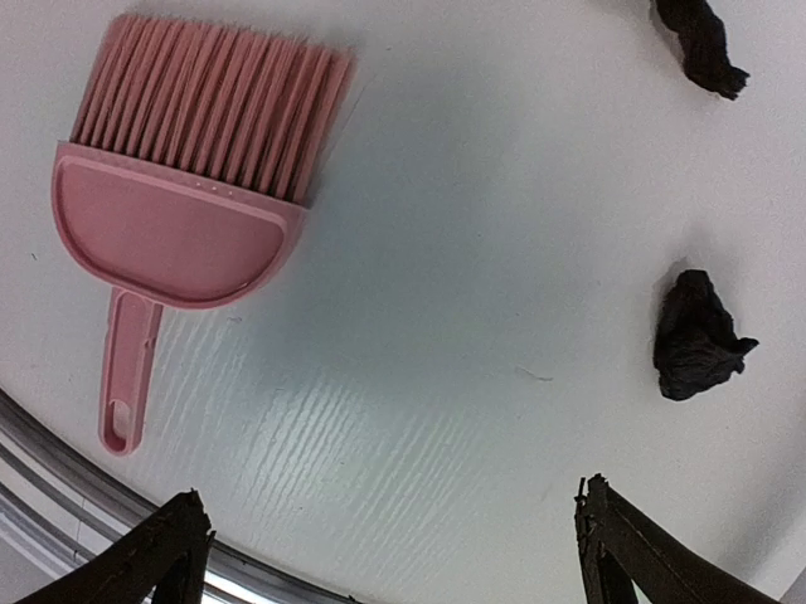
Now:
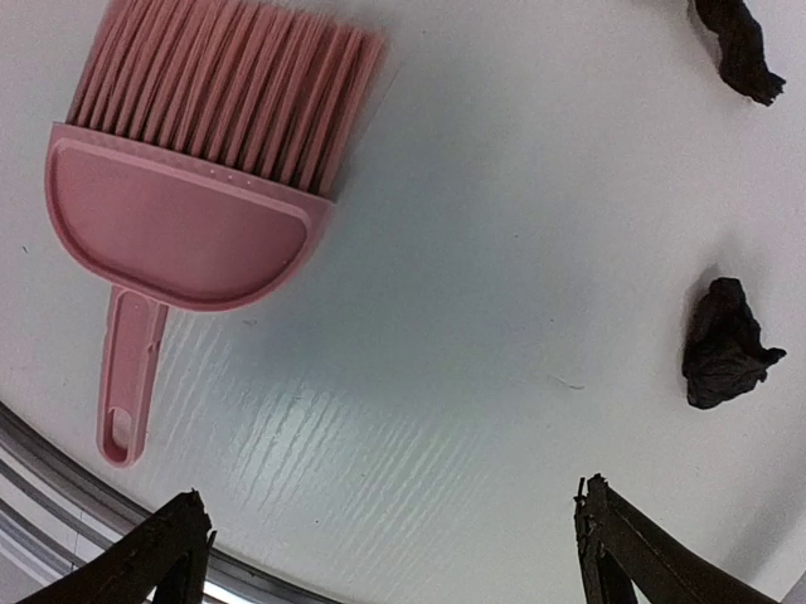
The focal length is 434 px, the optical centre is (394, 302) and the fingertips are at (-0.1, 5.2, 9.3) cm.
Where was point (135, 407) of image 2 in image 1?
[133, 399]
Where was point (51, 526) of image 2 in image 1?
[56, 515]
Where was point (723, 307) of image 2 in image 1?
[691, 299]
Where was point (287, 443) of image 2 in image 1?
[271, 432]
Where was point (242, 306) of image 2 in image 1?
[227, 304]
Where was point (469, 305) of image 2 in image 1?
[436, 301]
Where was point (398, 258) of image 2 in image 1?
[368, 258]
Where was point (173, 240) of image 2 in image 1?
[166, 246]
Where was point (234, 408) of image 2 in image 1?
[223, 399]
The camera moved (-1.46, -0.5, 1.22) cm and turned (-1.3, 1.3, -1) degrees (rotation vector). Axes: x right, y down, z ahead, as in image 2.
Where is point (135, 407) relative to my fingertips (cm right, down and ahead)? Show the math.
Match in image 1: (133, 399)
Lens distortion: significant, but it mostly cancels in the depth
Without the rotation = (133, 399) rotated by (1.3, -1.3, 1) degrees = (119, 385)
Disparity in y = 385 - 407 = -22 px
Pixels from centre = 385 - 302 = 83 px
Depth = (focal length * move down - pixels from centre * move ahead) / disparity = (434 * (-0.5) - 83 * 1.22) / (-22) = (-217 - 101.26) / (-22) = -318.26 / (-22) = 14.5 cm
Right of the camera ≈ -10.1 cm
Down from the camera ≈ 4.1 cm
From the fingertips = (right, down, depth) - fingertips = (-10.1, 4.1, 14.5) - (-0.1, 5.2, 9.3) = (-10.0, -1.1, 5.2) cm
Between the fingers? no
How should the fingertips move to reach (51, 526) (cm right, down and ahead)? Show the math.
Match in image 1: (56, 515)
Lens distortion: too large to triangulate
Depth by eye ≈ 15.0 cm
Right of the camera ≈ -17.3 cm
Down from the camera ≈ 11.3 cm
From the fingertips = (right, down, depth) - fingertips = (-17.3, 11.3, 15.0) - (-0.1, 5.2, 9.3) = (-17.2, 6.1, 5.7) cm
Between the fingers? no
